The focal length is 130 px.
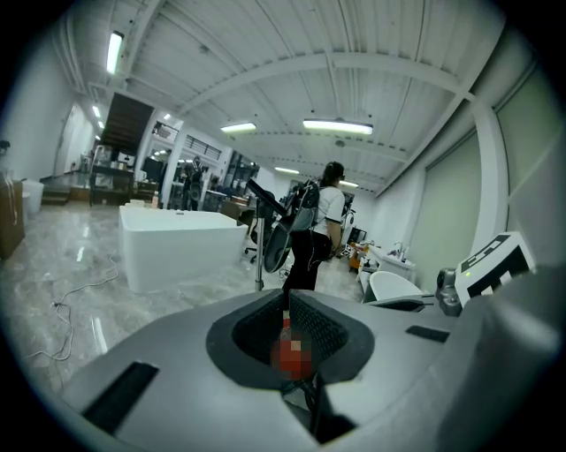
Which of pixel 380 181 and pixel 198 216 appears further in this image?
pixel 380 181

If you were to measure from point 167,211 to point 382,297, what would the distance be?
255.7 centimetres

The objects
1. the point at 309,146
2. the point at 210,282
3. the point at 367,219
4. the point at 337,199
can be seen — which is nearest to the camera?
the point at 337,199

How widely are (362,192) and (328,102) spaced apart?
364.9 centimetres

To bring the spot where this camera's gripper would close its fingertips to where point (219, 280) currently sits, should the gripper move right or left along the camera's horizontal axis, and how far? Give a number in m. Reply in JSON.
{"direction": "left", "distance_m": 0.745}

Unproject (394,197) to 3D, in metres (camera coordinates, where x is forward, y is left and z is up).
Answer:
(3.004, -3.001, 0.716)

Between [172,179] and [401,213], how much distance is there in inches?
231.80

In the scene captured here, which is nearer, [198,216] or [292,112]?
[198,216]

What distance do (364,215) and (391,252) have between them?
2836mm

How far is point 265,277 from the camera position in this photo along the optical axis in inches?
68.82

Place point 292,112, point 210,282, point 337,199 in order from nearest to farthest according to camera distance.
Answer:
point 337,199 → point 210,282 → point 292,112

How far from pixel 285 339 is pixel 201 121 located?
5235 millimetres

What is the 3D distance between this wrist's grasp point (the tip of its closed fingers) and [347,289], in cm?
243.4

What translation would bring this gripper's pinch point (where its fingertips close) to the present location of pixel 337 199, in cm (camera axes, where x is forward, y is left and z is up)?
(91.1, -41.4, 24.3)

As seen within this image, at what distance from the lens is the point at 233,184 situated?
5.047 m

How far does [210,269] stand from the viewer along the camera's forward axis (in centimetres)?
142.7

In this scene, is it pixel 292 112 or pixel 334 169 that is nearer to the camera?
pixel 334 169

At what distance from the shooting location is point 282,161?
4922mm

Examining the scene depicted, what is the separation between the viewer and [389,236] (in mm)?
2639

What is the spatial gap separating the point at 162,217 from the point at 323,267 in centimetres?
283.2

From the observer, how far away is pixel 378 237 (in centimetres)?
345.5

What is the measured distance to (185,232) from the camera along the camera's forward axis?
1035 mm

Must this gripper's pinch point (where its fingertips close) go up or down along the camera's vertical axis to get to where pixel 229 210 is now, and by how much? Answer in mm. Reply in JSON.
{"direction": "up", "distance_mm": 332}

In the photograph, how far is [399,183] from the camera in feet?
9.469

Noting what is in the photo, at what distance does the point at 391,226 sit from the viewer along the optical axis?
2.722 metres

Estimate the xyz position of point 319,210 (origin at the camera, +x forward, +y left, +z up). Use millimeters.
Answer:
(1065, -286, 106)

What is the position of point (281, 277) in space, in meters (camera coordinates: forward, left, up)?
(1.881, 0.043, -0.799)
